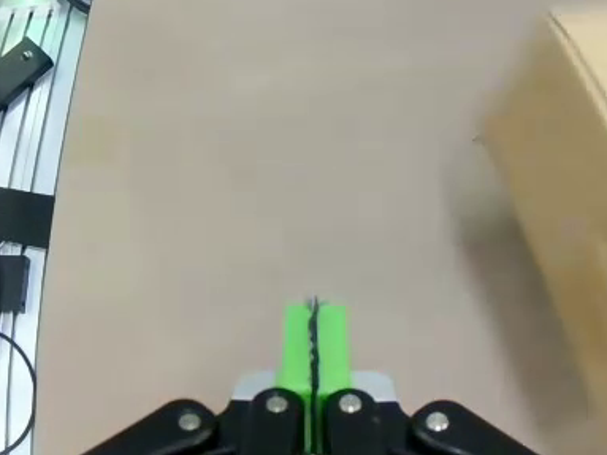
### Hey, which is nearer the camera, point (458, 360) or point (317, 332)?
point (317, 332)

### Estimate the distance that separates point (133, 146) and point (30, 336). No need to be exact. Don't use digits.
ten inches

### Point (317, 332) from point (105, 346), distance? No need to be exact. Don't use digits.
twelve inches

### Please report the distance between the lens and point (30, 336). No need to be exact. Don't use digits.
twenty-one inches

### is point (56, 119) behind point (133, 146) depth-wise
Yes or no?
yes

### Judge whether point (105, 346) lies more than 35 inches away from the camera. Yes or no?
no

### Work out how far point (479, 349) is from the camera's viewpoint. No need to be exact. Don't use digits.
sixteen inches

